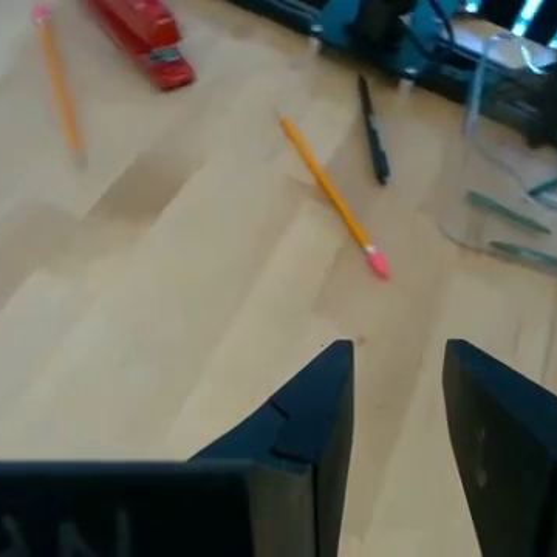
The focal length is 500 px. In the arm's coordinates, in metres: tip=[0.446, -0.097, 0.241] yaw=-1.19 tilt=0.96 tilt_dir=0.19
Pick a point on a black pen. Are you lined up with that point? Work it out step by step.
Black pen: at (373, 130)
Going straight down, the gripper lands at: (268, 526)
Offset right in the image ≈ 0.066 m
Offset up in the image ≈ 0.345 m
Image right, in the arm's axes = (cos(yaw), sin(yaw)) = (cos(-1.19), sin(-1.19)) = (0.372, -0.928)
Image up, in the arm's axes = (-sin(yaw), cos(yaw)) = (0.928, 0.372)
Move = offset right × image right + offset up × image up = 0.066 × (0.372, -0.928) + 0.345 × (0.928, 0.372) = (0.345, 0.067) m
New position = tip + move = (0.446, -0.097) + (0.345, 0.067) = (0.791, -0.030) m
Length of the move = √(0.345² + 0.067²) = 0.351 m
Lined up (within 0.02 m)? 0.351 ≥ 0.02, so no
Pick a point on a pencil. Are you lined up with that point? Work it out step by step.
Pencil: at (333, 197)
Going straight down, the gripper lands at: (268, 526)
Offset right in the image ≈ 0.031 m
Offset up in the image ≈ 0.259 m
Image right, in the arm's axes = (cos(yaw), sin(yaw)) = (cos(-1.19), sin(-1.19)) = (0.372, -0.928)
Image up, in the arm's axes = (-sin(yaw), cos(yaw)) = (0.928, 0.372)
Move = offset right × image right + offset up × image up = 0.031 × (0.372, -0.928) + 0.259 × (0.928, 0.372) = (0.252, 0.068) m
New position = tip + move = (0.446, -0.097) + (0.252, 0.068) = (0.698, -0.029) m
Length of the move = √(0.252² + 0.068²) = 0.261 m
Lined up (within 0.02 m)? 0.261 ≥ 0.02, so no
